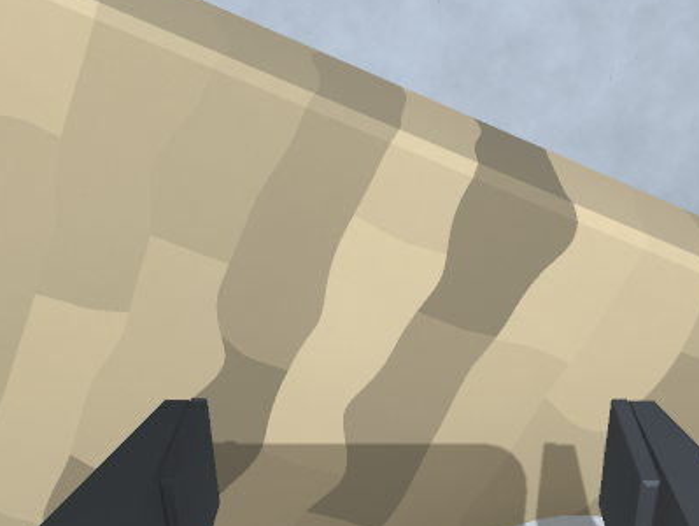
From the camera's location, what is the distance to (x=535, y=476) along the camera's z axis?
6.40 inches

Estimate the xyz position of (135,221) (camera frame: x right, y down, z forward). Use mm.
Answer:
(-35, -7, 141)

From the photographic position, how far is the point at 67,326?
0.15 m

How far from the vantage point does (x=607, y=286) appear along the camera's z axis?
0.14 metres

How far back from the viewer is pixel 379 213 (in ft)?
0.45

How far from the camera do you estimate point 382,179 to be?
0.14m

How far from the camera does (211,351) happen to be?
0.15 meters

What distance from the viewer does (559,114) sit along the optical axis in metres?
0.87

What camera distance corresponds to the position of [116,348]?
6.01 inches

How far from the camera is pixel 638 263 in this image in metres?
0.14
